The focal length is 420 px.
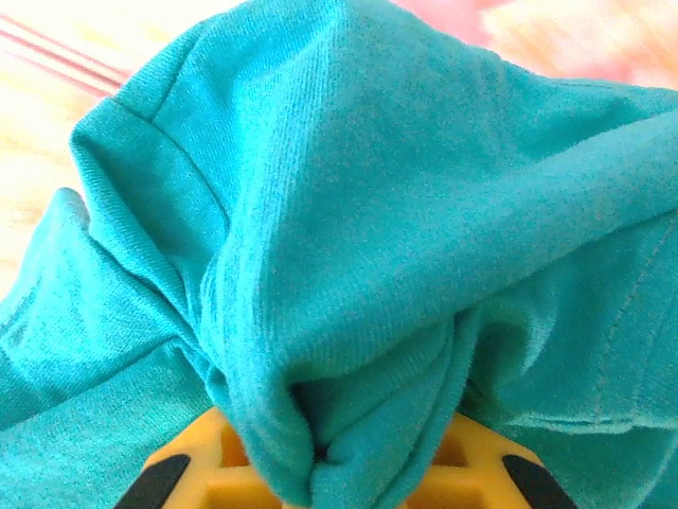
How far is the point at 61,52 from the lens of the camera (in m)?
0.515

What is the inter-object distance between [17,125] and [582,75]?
62.4cm

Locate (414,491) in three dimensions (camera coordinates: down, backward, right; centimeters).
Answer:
(3.4, -5.8, 1.0)

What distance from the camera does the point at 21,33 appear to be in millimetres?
492

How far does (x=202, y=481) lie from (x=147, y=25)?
50.5 cm

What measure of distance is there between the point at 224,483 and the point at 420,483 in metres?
0.027

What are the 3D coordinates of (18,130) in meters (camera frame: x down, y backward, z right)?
(-0.147, -0.503, -0.398)

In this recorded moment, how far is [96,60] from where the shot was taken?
1.746ft

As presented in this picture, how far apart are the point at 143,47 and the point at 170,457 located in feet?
1.761

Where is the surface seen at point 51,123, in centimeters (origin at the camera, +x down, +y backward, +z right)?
(-16.2, -52.1, -37.1)

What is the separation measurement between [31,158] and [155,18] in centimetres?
24.6

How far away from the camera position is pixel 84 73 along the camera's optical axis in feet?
1.737

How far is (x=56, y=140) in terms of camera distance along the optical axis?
1.718 ft

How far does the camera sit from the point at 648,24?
292 mm

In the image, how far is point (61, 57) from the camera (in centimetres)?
51.6

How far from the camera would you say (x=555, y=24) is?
31.1 cm

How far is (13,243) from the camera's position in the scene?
1.632 ft
